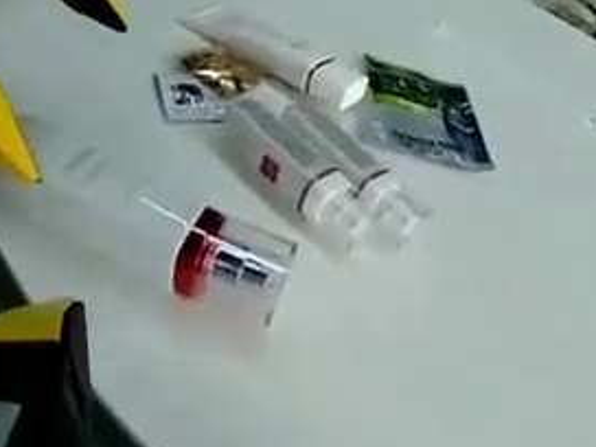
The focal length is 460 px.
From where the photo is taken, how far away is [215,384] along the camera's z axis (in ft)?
0.652

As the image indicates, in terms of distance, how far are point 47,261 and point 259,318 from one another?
11.1 cm

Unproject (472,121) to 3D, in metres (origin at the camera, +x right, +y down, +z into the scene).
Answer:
(0.166, -0.093, 0.410)

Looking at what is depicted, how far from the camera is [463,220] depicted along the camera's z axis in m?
0.315

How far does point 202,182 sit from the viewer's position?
0.919 feet

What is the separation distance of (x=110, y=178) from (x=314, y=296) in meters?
0.135

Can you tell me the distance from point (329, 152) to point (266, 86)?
0.374 feet

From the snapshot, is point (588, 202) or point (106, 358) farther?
point (588, 202)

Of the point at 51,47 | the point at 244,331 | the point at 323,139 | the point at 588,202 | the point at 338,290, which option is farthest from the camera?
the point at 588,202

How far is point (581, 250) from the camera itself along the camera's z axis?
319 mm

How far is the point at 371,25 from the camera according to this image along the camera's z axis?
1.700ft

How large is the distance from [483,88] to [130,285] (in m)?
0.431

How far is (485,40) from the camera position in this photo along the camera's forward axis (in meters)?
0.601

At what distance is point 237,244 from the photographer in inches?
8.24

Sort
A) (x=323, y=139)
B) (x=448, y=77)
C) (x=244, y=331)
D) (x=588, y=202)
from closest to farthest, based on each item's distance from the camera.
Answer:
(x=244, y=331) < (x=323, y=139) < (x=588, y=202) < (x=448, y=77)

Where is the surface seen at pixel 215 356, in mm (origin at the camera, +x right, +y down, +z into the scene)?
(-39, 63, 208)

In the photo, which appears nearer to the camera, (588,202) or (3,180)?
(3,180)

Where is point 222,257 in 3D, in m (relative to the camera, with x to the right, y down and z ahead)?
(-0.034, 0.016, 0.206)

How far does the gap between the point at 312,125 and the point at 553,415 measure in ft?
0.777

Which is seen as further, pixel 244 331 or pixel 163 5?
pixel 163 5

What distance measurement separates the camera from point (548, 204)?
0.351 metres

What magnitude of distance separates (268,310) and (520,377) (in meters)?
0.144

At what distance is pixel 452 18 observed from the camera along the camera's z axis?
0.628m
